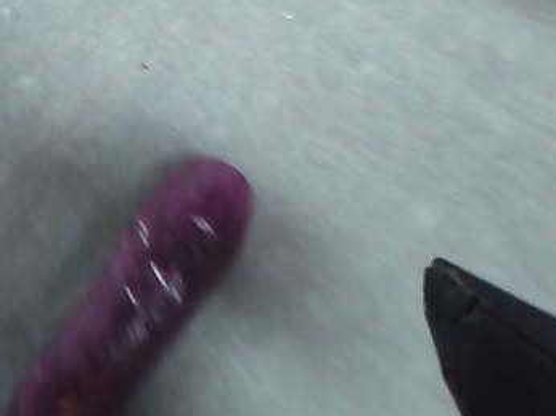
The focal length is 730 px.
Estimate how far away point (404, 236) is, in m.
0.292
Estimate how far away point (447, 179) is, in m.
0.298
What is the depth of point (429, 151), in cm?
30.4
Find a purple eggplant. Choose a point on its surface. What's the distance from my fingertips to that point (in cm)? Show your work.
Where the fingertips would meet: at (191, 286), depth ≈ 13.3 cm
Purple eggplant: at (177, 246), depth ≈ 27.3 cm
Forward = object depth − fingertip depth = 27.3 − 13.3 = 14.0 cm
Right of the fingertips ≈ -0.5 cm
Down from the fingertips ≈ 1.3 cm
Straight-line distance = √(forward² + right² + down²) = √(14.0² + (-0.5)² + 1.3²) = 14.1 cm
